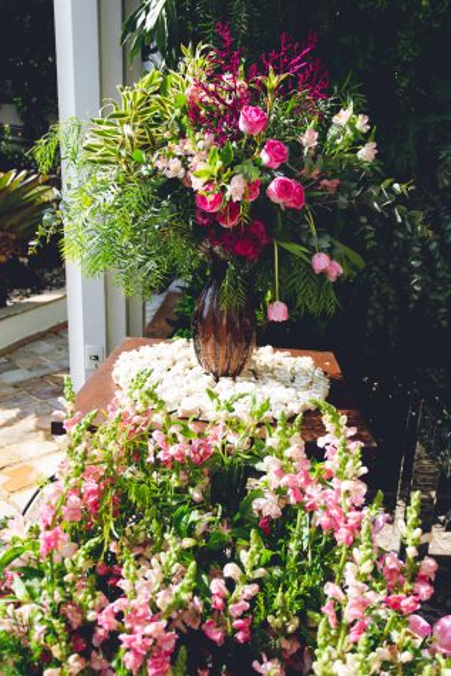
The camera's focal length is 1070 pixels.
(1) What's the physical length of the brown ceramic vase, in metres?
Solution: 0.30 metres
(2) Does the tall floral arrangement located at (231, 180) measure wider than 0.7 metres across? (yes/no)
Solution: yes
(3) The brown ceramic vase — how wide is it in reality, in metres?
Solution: 0.16 metres
